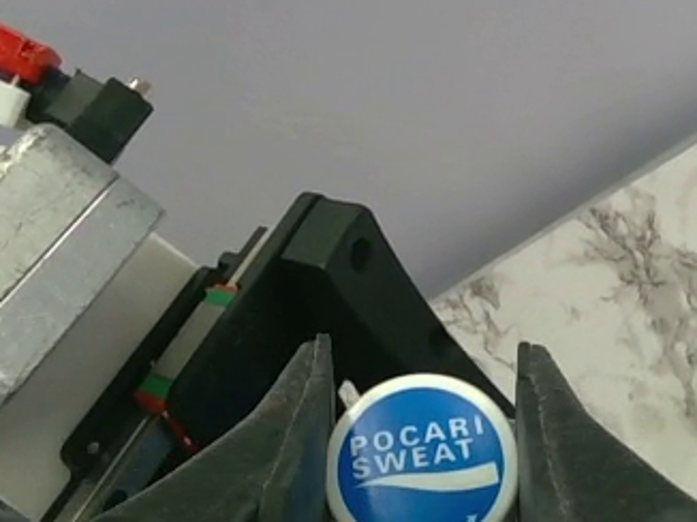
Measured from the fingertips, the white bottle cap near (420, 452) is 0.032 m away.
